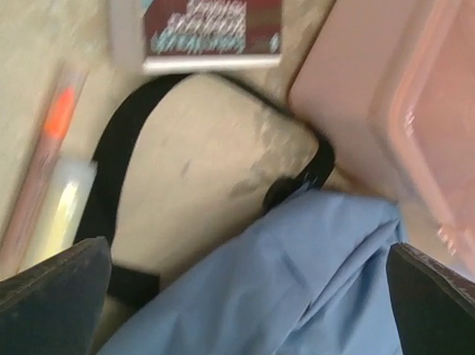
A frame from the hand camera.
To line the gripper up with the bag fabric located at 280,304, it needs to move 0.013 m right.
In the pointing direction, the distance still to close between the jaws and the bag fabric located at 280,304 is 0.058 m.
